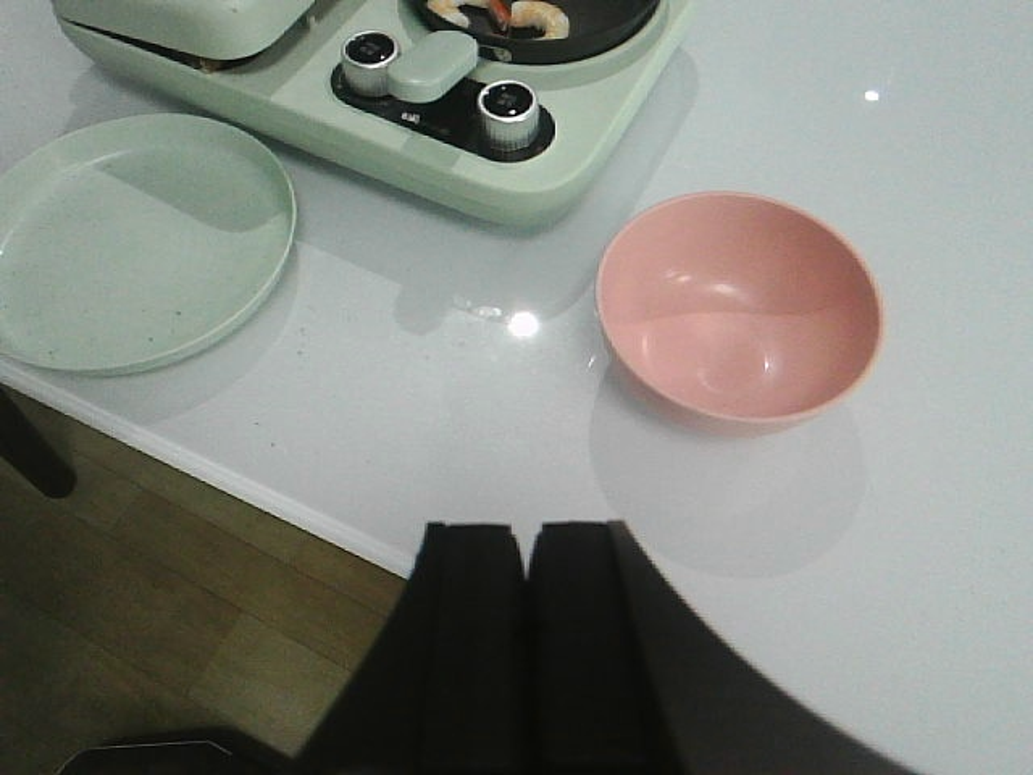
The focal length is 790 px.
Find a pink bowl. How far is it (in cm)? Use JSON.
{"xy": [740, 307], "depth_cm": 43.1}
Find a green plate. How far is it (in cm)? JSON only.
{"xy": [149, 225], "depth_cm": 47.1}
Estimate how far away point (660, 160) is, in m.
0.505
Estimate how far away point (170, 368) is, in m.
0.425
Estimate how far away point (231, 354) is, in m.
0.430
